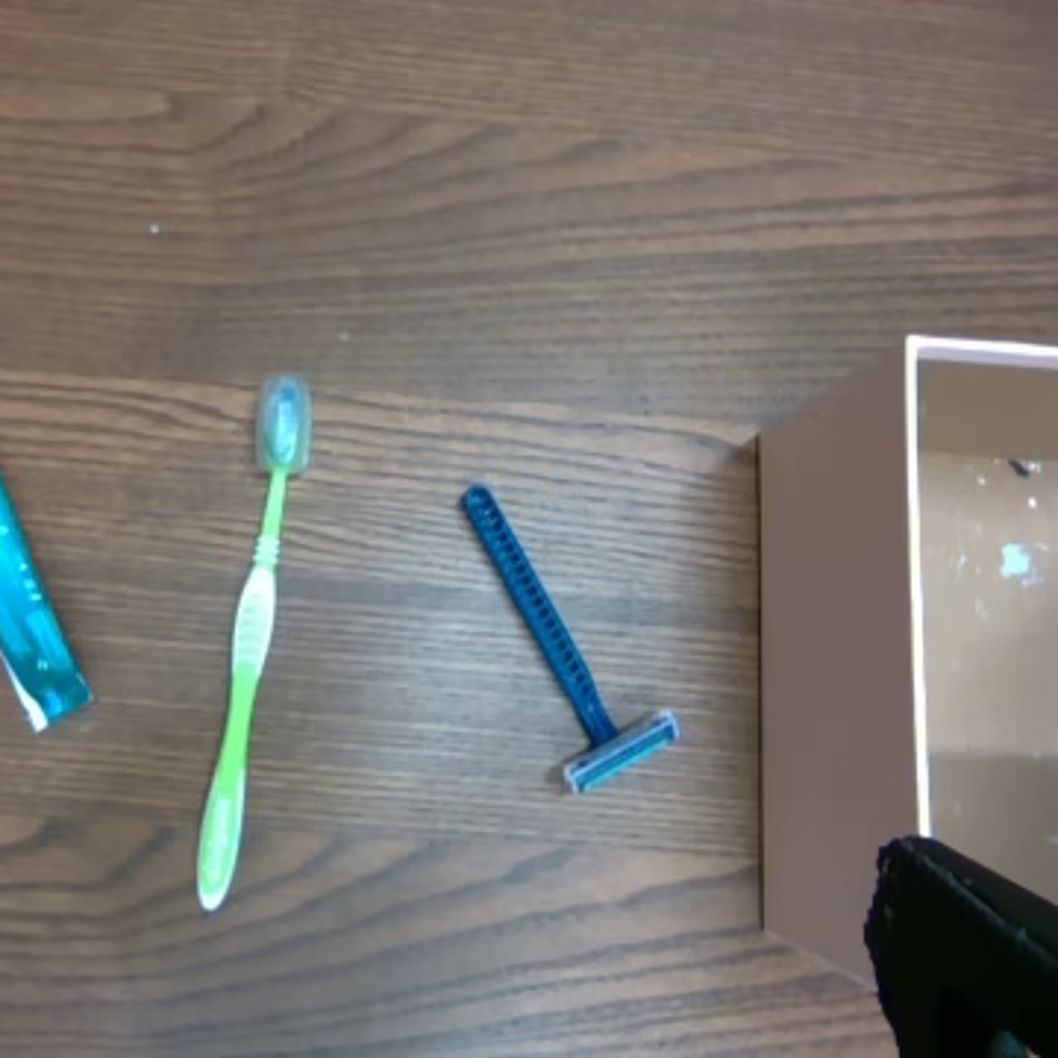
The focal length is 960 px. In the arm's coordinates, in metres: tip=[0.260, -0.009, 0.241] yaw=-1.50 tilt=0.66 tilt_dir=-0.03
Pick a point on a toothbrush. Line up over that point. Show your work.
Toothbrush: at (286, 395)
Spot straight below the gripper: (353, 767)
Gap right in the image: about -0.027 m
Gap up in the image: about 0.129 m
Image right, in the arm's axes = (cos(yaw), sin(yaw)) = (cos(-1.50), sin(-1.50)) = (0.071, -0.997)
Image up, in the arm's axes = (-sin(yaw), cos(yaw)) = (0.997, 0.071)
Move = gap right * image right + gap up * image up = -0.027 * (0.071, -0.997) + 0.129 * (0.997, 0.071) = (0.127, 0.036) m
Target = tip + move = (0.260, -0.009) + (0.127, 0.036) = (0.387, 0.027) m
Length of the move = sqrt(0.127^2 + 0.036^2) = 0.132 m
Lined up already (within 0.02 m)? 0.132 >= 0.02, so no
